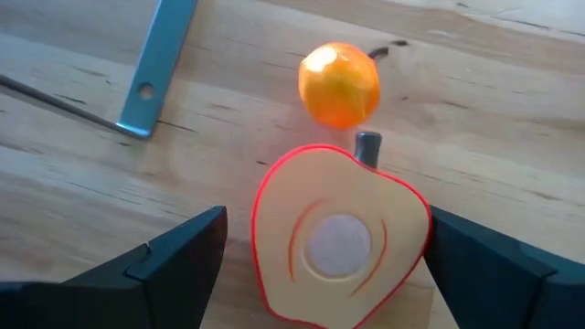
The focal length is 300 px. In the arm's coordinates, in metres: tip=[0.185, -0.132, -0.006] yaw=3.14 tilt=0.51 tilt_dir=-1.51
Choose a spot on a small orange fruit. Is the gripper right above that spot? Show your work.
Small orange fruit: pixel (338, 72)
Spot straight below the gripper: (327, 214)
Error right in the picture ≈ 0.004 m
Error up in the picture ≈ 0.048 m
Picture right, in the arm's axes = (cos(yaw), sin(yaw)) = (cos(3.14), sin(3.14)) = (-1.000, 0.002)
Picture up, in the arm's axes = (-sin(yaw), cos(yaw)) = (-0.002, -1.000)
Move = error right × picture right + error up × picture up = 0.004 × (-1.000, 0.002) + 0.048 × (-0.002, -1.000) = (-0.004, -0.048) m
Goal = tip + move = (0.185, -0.132) + (-0.004, -0.048) = (0.181, -0.180) m
Length of the move = √((-0.004)² + (-0.048)²) = 0.048 m
Lined up (within 0.02 m)? 0.048 ≥ 0.02, so no
